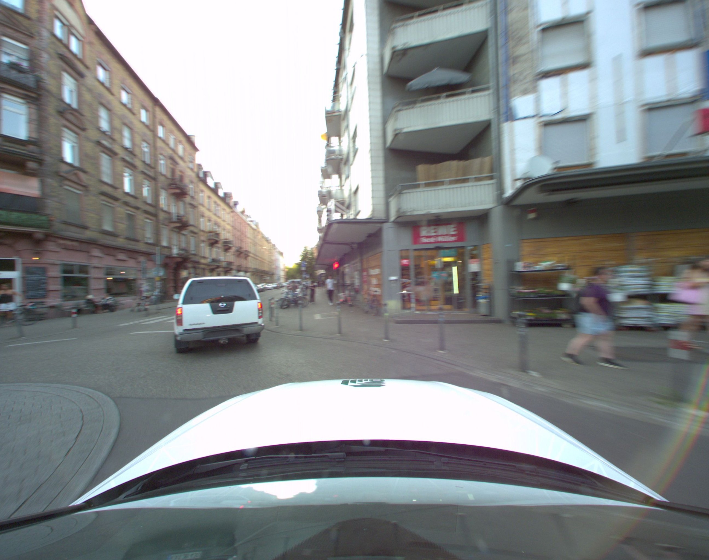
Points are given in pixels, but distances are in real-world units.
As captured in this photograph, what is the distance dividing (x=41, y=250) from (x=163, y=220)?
12542mm

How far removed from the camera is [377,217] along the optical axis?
9855 millimetres

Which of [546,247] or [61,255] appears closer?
[546,247]

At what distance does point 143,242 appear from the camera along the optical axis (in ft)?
73.3

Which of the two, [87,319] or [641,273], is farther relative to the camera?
[87,319]

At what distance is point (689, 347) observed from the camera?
479cm

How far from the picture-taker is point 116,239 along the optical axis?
19.2 metres

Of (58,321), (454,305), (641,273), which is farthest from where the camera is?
(58,321)

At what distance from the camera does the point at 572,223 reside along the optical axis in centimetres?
748

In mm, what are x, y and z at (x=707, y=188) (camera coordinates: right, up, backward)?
(8884, 2267, -6771)

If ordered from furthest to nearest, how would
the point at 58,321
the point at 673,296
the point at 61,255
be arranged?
the point at 61,255, the point at 58,321, the point at 673,296

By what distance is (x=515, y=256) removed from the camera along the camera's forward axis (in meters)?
7.42

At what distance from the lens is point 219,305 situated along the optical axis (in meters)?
5.76

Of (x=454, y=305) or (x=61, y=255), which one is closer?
(x=454, y=305)

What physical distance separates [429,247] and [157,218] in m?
26.2

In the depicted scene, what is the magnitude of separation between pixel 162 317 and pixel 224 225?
34.2 m

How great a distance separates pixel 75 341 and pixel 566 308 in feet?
42.0

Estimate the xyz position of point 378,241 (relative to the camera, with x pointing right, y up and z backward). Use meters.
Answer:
(0.76, 1.46, -10.49)

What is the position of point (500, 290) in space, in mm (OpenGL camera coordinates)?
(4232, -359, -7932)

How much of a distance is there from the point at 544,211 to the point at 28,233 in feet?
74.5

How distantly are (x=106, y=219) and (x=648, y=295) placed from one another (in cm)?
2816

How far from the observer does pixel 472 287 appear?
30.1 feet

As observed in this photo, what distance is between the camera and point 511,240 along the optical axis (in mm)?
7808
